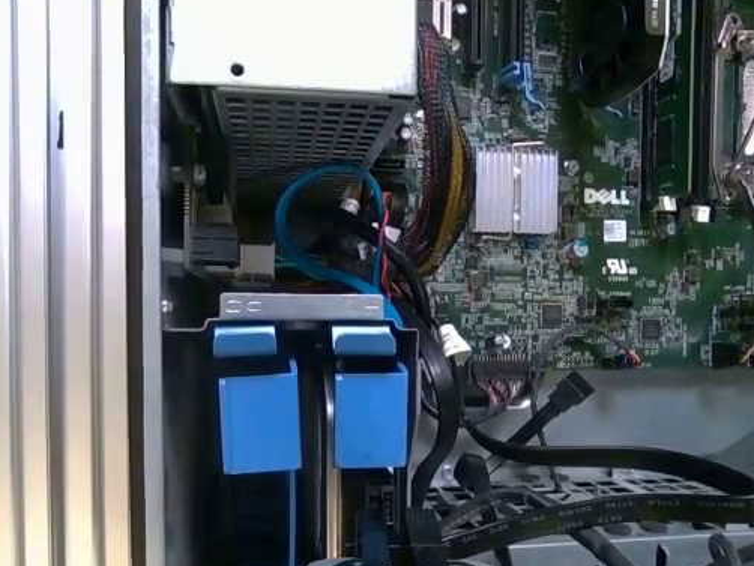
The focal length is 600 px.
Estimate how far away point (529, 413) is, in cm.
31.8
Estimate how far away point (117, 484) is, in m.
0.303
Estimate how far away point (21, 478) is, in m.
0.296
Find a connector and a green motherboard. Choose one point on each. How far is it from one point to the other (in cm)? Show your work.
Connector: at (574, 391), depth ~ 28.4 cm
Green motherboard: at (681, 283), depth ~ 32.1 cm
Offset in the image plane ~ 9.2 cm
Depth offset = 32.1 - 28.4 = 3.7 cm
Distance = sqrt(offset in the image plane**2 + depth offset**2) = sqrt(9.2**2 + 3.7**2) = 9.9 cm
